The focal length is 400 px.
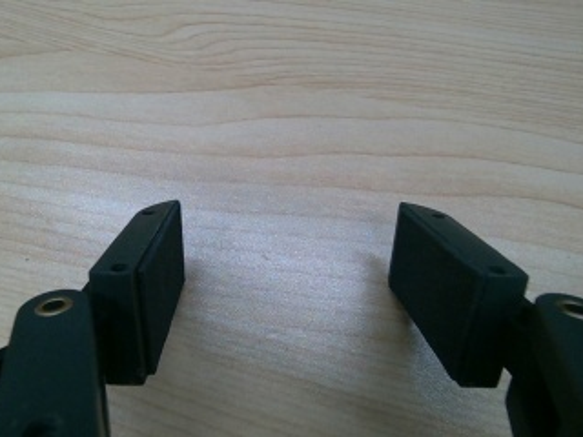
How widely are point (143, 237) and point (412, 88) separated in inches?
4.50

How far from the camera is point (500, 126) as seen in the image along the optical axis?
0.14 m

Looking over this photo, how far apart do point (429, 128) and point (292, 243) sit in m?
0.06

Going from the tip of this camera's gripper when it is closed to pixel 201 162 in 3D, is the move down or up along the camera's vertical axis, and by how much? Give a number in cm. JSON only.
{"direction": "up", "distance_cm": 2.4}

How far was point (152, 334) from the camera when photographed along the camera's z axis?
0.07 meters

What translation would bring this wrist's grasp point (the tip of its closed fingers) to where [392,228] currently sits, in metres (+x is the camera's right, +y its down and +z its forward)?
(0.030, -0.004, 0.004)

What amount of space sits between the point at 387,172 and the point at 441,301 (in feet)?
0.19

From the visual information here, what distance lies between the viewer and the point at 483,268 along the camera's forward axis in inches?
2.68

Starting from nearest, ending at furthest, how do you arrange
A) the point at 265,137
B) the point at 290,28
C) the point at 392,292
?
the point at 392,292 → the point at 265,137 → the point at 290,28

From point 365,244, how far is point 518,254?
43 mm

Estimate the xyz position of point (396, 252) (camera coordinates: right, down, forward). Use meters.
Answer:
(0.024, 0.008, 0.094)

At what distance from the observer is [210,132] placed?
0.425ft

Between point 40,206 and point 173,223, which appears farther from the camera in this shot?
point 40,206

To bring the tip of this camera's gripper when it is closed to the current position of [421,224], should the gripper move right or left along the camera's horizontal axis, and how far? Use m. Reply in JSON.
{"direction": "right", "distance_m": 0.028}

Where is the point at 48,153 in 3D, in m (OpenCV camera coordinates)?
(-0.078, -0.021, 0.120)

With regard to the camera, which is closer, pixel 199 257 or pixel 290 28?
pixel 199 257

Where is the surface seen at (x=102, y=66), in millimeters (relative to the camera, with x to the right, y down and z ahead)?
(-70, -57, 141)

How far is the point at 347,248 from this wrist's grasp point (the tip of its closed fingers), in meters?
0.02

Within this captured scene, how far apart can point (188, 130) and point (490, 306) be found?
10.1 cm

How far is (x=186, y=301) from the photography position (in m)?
0.10

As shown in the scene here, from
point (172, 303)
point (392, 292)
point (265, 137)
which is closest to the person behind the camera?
point (172, 303)

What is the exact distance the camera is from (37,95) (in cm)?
13.2

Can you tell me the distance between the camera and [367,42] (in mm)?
157

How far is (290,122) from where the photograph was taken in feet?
0.44

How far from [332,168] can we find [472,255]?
61 millimetres

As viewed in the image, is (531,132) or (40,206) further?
(531,132)

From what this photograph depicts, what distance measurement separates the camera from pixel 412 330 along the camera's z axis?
0.10m
